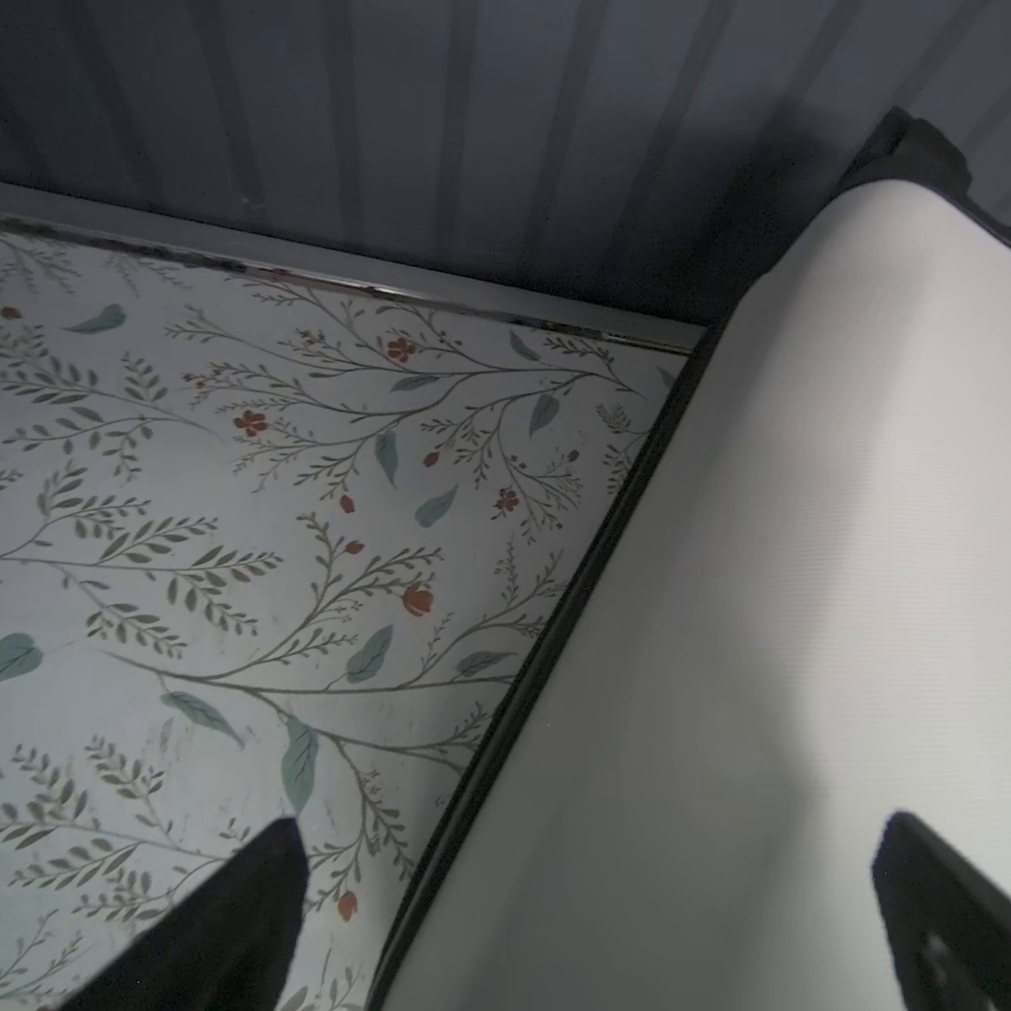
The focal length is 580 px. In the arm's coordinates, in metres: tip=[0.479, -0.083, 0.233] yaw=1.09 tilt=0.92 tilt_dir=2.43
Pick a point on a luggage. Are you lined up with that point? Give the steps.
Luggage: pixel (926, 626)
Spot straight below the gripper: (459, 814)
Error right in the image ≈ 0.084 m
Error up in the image ≈ 0.040 m
Image right, in the arm's axes = (cos(yaw), sin(yaw)) = (cos(1.09), sin(1.09)) = (0.462, 0.887)
Image up, in the arm's axes = (-sin(yaw), cos(yaw)) = (-0.887, 0.462)
Move = error right × image right + error up × image up = 0.084 × (0.462, 0.887) + 0.040 × (-0.887, 0.462) = (0.003, 0.093) m
Target = tip + move = (0.479, -0.083) + (0.003, 0.093) = (0.482, 0.010) m
Length of the move = √(0.003² + 0.093²) = 0.093 m
Lined up (within 0.02 m)? 0.093 ≥ 0.02, so no
